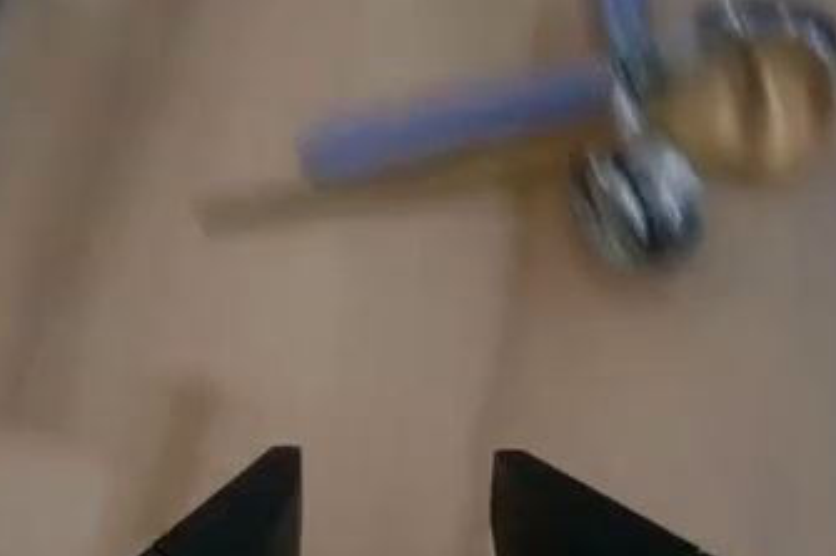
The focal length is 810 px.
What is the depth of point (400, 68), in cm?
24.9
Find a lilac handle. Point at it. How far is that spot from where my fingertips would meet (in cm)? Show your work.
Where the fingertips would meet: at (409, 495), depth: about 11.0 cm
Lilac handle: at (375, 145), depth: about 24.0 cm
Ahead = object depth - fingertip depth = 24.0 - 11.0 = 13.0 cm
Right of the fingertips: about 0.2 cm
Down from the fingertips: about -8.1 cm
Distance = sqrt(ahead^2 + right^2 + down^2) = sqrt(13.0^2 + 0.2^2 + (-8.1)^2) = 15.3 cm
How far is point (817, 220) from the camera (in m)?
0.22
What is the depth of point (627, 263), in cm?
22.1
